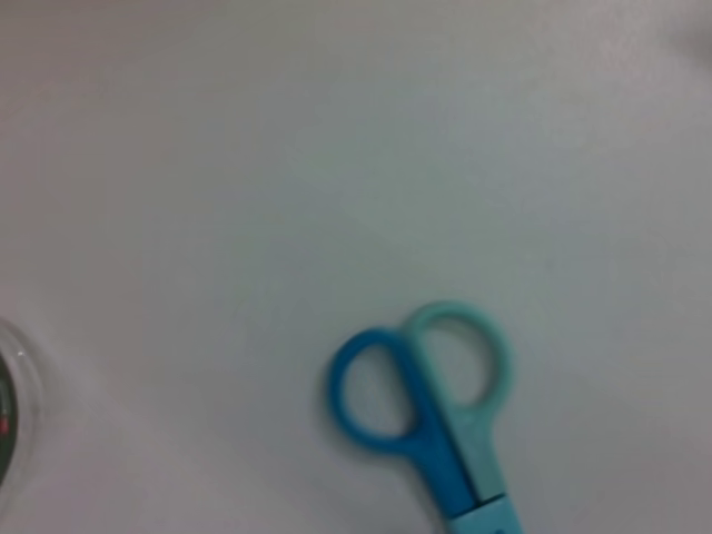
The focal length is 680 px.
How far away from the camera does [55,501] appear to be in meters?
0.181

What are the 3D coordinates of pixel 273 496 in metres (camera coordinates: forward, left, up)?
(0.186, 0.020, -0.062)

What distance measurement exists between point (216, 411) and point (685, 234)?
14.8 cm

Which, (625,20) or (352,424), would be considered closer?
(352,424)

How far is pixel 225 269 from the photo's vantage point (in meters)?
0.193

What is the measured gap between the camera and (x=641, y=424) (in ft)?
0.649

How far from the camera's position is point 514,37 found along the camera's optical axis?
8.26 inches

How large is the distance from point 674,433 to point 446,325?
0.073 m

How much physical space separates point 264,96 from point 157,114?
0.102ft

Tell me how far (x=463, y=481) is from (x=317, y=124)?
110 millimetres

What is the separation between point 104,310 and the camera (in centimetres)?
18.8

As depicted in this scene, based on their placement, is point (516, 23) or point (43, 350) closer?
point (43, 350)

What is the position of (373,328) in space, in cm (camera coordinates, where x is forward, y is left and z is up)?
(19.4, -0.7, -1.7)

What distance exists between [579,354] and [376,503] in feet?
0.237

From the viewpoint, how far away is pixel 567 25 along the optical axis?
212 mm

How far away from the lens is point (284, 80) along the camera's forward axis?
20.1cm

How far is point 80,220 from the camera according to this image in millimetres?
191

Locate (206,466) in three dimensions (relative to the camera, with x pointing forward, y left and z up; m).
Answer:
(0.185, 0.039, -0.054)

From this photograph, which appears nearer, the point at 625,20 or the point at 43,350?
the point at 43,350

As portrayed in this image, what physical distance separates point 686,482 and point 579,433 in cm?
3.4

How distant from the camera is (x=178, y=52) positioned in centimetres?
19.9
